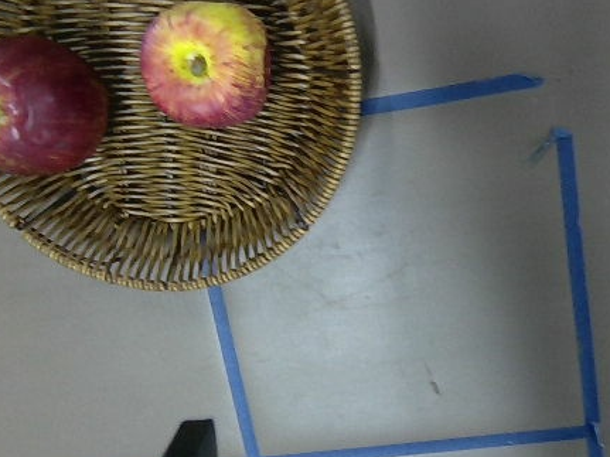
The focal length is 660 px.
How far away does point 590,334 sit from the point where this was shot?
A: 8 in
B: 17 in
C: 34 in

B

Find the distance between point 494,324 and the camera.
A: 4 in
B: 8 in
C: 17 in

C

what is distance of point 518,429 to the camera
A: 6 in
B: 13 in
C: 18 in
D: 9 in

C

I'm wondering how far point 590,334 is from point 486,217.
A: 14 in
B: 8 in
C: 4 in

C

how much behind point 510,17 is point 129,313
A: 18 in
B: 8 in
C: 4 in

C

